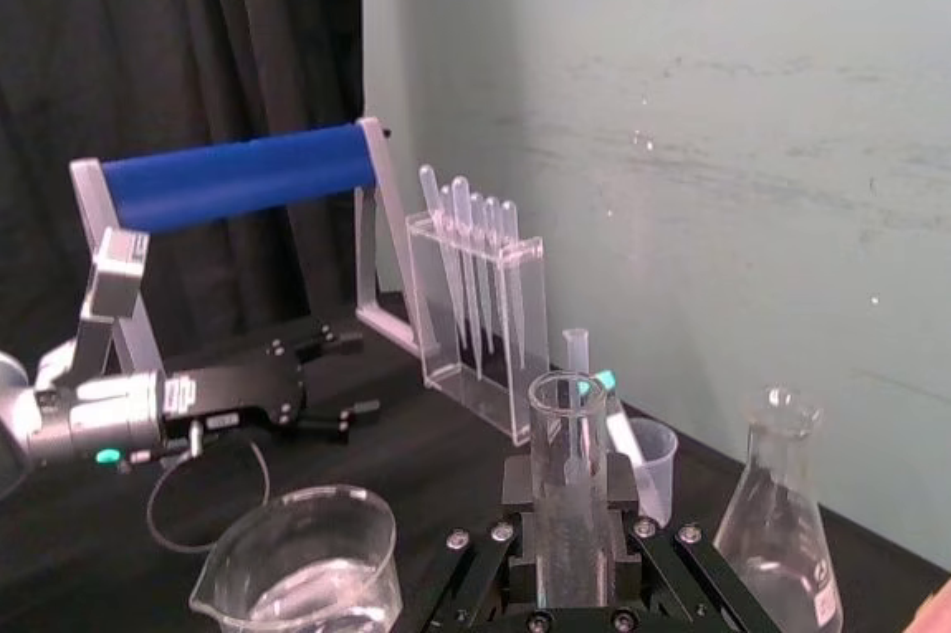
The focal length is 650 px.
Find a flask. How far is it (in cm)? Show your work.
Location: (771, 541)
Endpoints: (723, 518), (817, 508)
Span in the image = √((817 - 723)² + (518 - 508)²) = 95 px
Actual span ≈ 5.4 cm
Depth = focal length × actual span / span in the image = 650 × 5.4 / 95 = 36.9 cm
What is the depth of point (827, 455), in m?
0.80
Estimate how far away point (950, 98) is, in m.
0.59
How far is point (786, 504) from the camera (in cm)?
36.8
